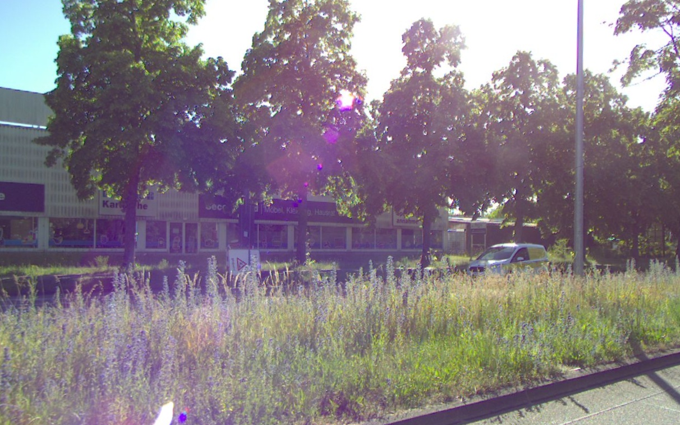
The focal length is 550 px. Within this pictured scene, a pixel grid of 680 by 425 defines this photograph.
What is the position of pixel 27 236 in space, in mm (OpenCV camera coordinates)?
(-17165, 1236, 28654)

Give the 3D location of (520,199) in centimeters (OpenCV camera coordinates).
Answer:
(1302, -91, 4216)

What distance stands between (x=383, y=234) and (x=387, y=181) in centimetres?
1348

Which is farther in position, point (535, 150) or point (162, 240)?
point (535, 150)

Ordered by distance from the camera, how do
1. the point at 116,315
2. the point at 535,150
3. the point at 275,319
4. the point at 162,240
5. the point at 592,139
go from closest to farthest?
the point at 116,315, the point at 275,319, the point at 162,240, the point at 535,150, the point at 592,139

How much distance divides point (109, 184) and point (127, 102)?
6659 mm

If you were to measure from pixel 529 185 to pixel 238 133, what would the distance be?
84.5 ft

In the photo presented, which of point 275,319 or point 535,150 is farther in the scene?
point 535,150

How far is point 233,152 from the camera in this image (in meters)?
26.9

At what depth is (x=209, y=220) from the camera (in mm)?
39331

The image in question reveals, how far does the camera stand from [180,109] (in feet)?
76.8

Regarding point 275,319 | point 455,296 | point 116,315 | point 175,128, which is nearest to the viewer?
point 116,315

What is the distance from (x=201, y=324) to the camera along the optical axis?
5812 millimetres

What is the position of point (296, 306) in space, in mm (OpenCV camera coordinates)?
(-575, 1180, 7172)

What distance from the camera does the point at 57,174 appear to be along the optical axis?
29745mm

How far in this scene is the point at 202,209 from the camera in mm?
35770

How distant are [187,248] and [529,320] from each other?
3012 centimetres

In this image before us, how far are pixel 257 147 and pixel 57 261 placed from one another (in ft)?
36.2

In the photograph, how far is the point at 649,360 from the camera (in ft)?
22.7

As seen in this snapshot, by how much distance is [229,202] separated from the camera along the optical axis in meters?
30.2

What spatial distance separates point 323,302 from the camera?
6.47 meters

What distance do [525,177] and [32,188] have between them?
1213 inches

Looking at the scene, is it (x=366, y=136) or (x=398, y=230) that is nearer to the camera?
(x=366, y=136)
